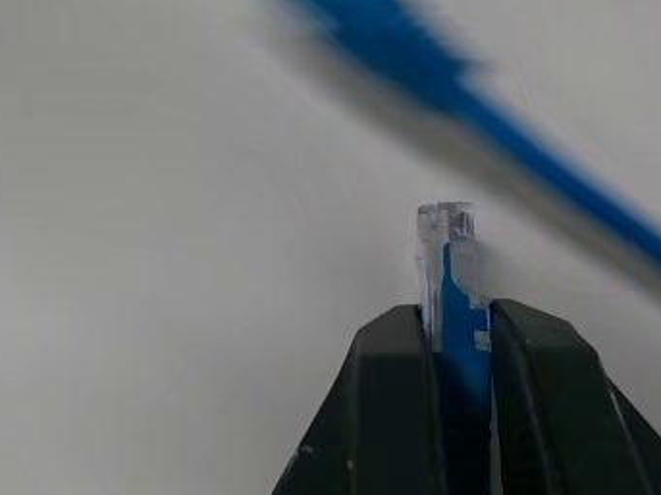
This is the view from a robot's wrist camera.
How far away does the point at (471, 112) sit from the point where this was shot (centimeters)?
I'd estimate 11.1 centimeters.
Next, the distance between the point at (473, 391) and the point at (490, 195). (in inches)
About 1.4 inches.
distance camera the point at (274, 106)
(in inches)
Somewhere near 4.6 inches.
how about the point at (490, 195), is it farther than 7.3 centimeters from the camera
yes
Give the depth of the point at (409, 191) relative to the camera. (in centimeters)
Close to 11.1 centimeters.
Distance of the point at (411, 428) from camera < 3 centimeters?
no
